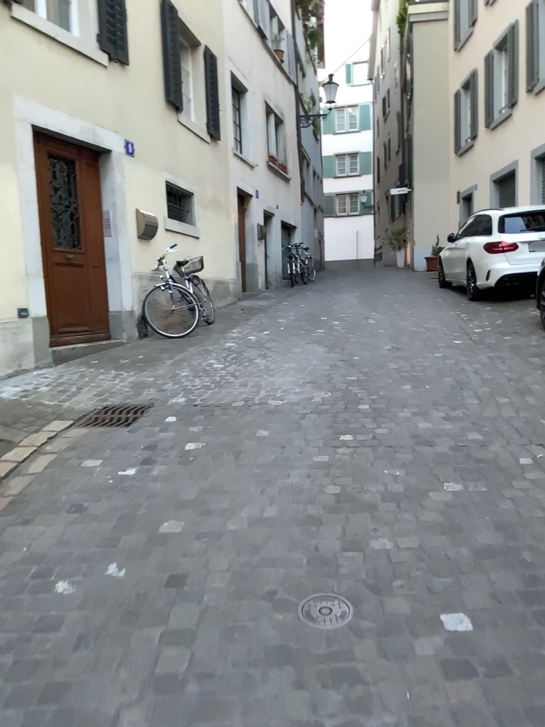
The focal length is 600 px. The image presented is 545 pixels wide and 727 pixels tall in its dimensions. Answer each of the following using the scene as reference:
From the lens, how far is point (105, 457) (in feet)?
11.2

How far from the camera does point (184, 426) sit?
388 cm

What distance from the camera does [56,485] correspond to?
3.08 m

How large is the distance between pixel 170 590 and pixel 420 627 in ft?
2.87

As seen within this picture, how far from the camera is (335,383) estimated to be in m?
4.69

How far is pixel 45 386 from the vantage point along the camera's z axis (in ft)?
16.1

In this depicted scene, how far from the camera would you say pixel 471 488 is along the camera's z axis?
277 cm

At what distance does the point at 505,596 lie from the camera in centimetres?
198

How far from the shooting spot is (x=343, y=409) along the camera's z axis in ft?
13.3

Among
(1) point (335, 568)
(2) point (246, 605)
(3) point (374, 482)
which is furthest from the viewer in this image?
(3) point (374, 482)

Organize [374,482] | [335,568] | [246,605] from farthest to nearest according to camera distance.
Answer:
[374,482]
[335,568]
[246,605]

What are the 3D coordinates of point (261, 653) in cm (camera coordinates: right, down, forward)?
(-3, 90, 181)

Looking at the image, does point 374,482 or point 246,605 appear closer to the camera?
point 246,605

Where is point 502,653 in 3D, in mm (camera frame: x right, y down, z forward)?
(667, 859, 1735)

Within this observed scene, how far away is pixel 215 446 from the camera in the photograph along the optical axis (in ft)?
11.5

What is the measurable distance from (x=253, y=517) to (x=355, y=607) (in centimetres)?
76

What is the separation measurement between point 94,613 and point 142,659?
313 mm

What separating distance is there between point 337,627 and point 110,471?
5.62 ft

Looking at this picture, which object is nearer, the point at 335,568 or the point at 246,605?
the point at 246,605

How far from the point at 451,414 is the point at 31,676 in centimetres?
283

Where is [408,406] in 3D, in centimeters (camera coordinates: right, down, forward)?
(93, 34, 405)

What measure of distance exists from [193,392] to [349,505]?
7.29 ft
